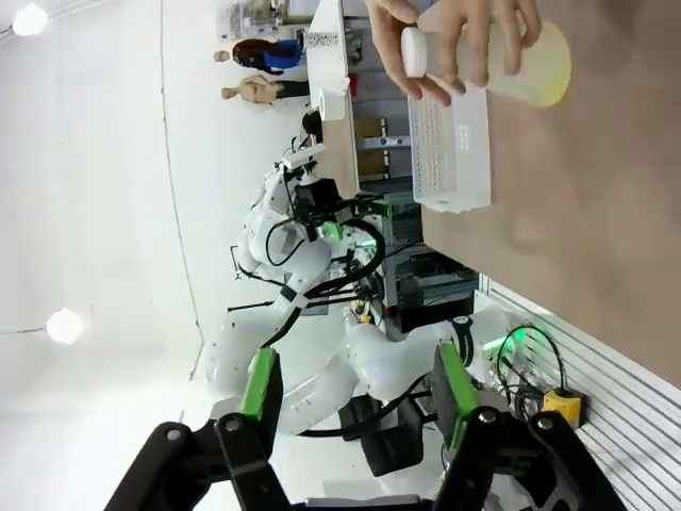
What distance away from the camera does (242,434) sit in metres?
0.100

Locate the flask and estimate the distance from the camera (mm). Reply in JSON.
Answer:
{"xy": [532, 64], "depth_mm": 321}

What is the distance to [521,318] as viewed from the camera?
831 mm

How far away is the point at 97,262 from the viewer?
4.135 metres

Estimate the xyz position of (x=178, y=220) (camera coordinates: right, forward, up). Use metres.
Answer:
(-1.989, 4.346, 0.485)

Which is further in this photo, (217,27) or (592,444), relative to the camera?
(217,27)

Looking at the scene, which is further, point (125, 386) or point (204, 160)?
point (204, 160)

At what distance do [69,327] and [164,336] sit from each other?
135.1 centimetres

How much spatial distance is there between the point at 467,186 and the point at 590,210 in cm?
25.4

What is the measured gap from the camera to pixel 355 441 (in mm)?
2833

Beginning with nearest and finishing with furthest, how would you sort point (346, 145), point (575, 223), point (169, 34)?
1. point (575, 223)
2. point (346, 145)
3. point (169, 34)

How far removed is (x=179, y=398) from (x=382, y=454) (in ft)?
7.812

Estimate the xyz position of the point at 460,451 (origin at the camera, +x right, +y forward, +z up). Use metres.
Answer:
(0.031, 0.091, -0.051)

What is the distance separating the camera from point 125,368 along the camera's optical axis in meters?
4.076

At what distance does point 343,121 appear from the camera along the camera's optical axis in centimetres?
180.4

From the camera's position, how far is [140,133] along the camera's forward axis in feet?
13.152

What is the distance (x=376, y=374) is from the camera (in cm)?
76.9

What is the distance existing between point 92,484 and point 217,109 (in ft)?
13.765
